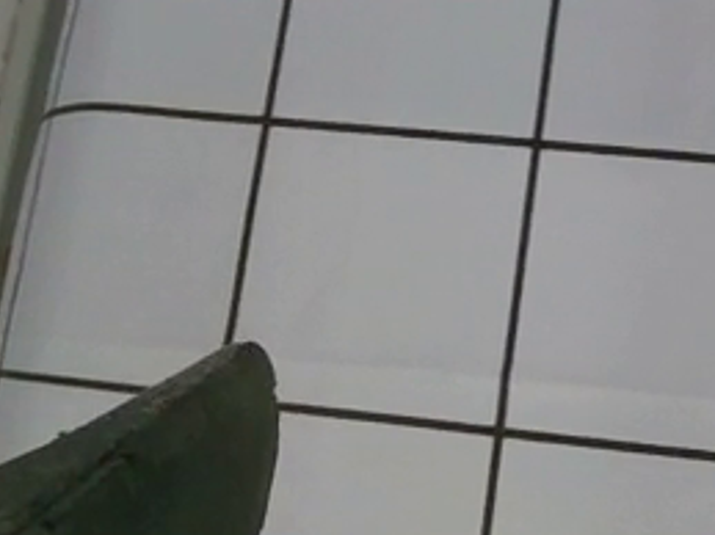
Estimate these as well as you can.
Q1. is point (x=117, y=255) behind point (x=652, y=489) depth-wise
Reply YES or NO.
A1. YES.

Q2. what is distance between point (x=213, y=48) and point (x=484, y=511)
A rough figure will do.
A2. 6 in.

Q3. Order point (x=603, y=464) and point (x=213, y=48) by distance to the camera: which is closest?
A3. Point (x=603, y=464).

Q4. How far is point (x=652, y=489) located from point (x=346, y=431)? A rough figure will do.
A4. 3 in.

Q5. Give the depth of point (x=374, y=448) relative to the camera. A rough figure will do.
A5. 14 in.

